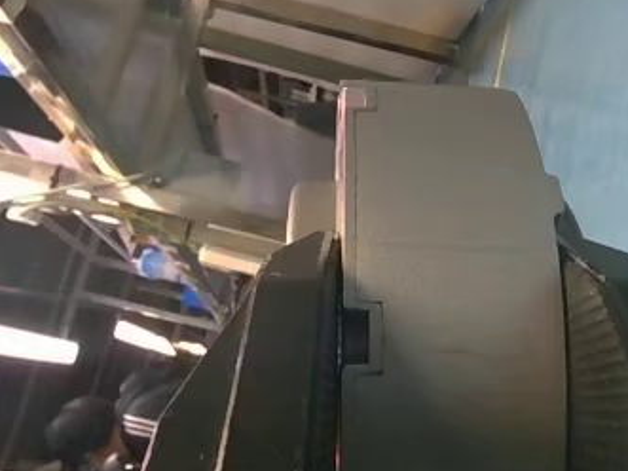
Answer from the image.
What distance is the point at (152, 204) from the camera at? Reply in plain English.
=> The point at (152, 204) appears at a camera distance of 100.4 cm.
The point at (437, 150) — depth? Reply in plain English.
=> Along the camera's viewing axis, the point at (437, 150) is 9.7 cm out.
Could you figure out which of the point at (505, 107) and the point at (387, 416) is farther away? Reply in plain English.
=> Looking at the point at (505, 107) and the point at (387, 416), the one further back is the point at (505, 107).
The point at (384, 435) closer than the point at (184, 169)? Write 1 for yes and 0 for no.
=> 1
